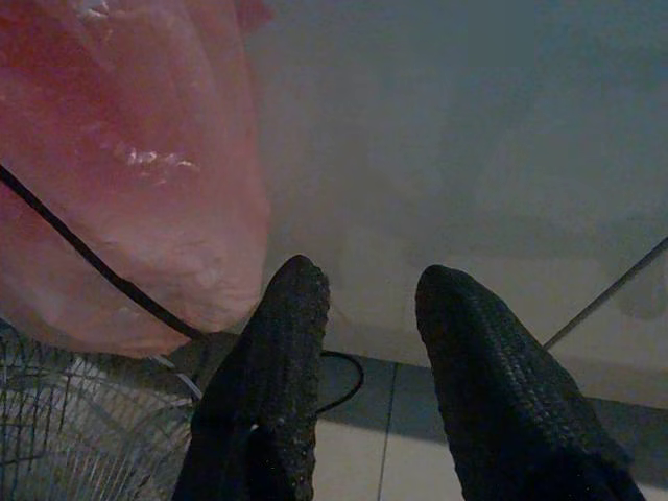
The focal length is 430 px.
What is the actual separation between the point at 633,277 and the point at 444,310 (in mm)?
294

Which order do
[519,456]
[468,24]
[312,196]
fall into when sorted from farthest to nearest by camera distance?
[312,196]
[468,24]
[519,456]

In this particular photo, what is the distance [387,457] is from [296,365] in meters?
0.601

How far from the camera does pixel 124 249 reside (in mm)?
173

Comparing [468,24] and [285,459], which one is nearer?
[285,459]

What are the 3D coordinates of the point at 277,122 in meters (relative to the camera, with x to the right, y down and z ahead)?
(-0.035, -0.074, 0.235)

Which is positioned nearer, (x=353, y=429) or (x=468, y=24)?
(x=468, y=24)

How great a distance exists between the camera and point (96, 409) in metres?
0.564

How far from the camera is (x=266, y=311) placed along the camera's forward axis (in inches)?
3.01

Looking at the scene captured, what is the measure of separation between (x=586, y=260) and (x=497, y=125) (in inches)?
5.82

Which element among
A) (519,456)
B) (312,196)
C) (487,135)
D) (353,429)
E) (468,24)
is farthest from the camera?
(353,429)

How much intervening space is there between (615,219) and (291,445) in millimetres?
264

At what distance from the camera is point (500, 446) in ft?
0.197

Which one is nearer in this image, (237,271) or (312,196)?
(237,271)

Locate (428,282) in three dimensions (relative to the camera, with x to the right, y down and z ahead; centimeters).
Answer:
(2.0, 0.6, 9.7)

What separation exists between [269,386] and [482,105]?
0.182 meters

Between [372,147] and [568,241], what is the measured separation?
0.151 metres

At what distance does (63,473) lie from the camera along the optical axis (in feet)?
1.464

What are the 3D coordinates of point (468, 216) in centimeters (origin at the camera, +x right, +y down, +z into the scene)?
(8.6, -2.6, 28.0)

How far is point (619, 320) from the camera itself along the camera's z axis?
0.372 m

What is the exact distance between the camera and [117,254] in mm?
175

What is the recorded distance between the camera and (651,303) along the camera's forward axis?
0.333 metres

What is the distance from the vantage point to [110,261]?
0.181 m
